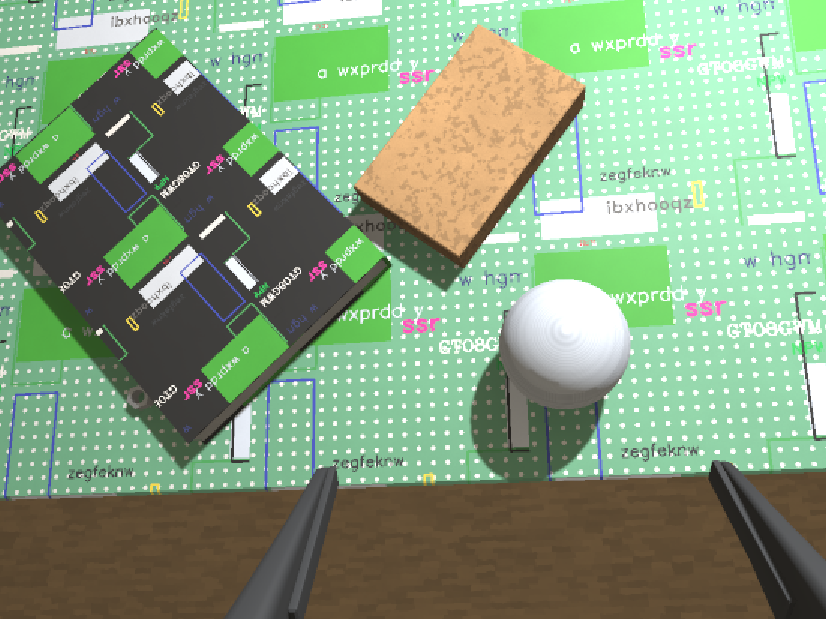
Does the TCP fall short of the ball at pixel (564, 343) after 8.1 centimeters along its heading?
Yep.
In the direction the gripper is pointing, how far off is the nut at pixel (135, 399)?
22.9 centimeters.
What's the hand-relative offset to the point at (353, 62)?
Left 8.2 centimeters / up 3.9 centimeters / forward 35.8 centimeters.
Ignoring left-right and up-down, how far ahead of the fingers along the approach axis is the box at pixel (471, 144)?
28.5 centimeters.
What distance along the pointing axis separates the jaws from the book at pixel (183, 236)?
27.6 centimeters.
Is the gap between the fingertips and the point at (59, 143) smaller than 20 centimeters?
Nope.
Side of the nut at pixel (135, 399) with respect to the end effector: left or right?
Left.
